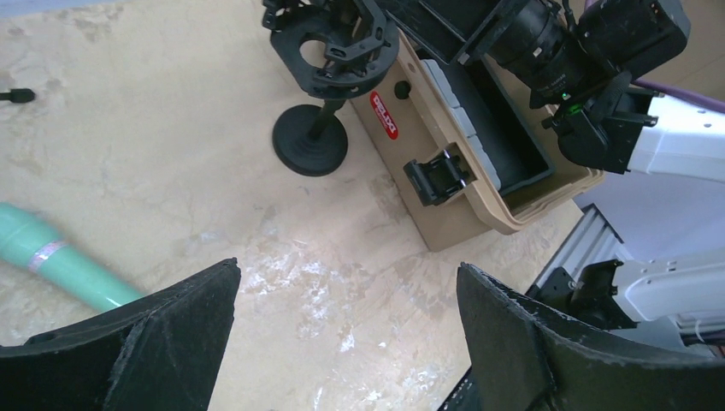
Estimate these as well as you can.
Measure the sideways offset of the black stand at (x=308, y=133) from the jaws.
[a] left by 0.076 m
[b] right by 0.076 m
Answer:
a
Say how far the tool tip is from the mint-green microphone.
[a] 0.348 m
[b] 0.179 m
[c] 0.092 m
[d] 0.048 m
Answer:
a
Before grasping the black clip at (x=436, y=177), should you move the gripper right?
[a] No
[b] Yes
Answer:
b
Distance from the jaw tips to the black stand at (x=308, y=133) along the approach axis?
[a] 0.080 m
[b] 0.349 m
[c] 0.038 m
[d] 0.167 m
Answer:
b
How far to go forward till I'm level with the black clip at (x=436, y=177)?
[a] 0.167 m
[b] 0.235 m
Answer:
b
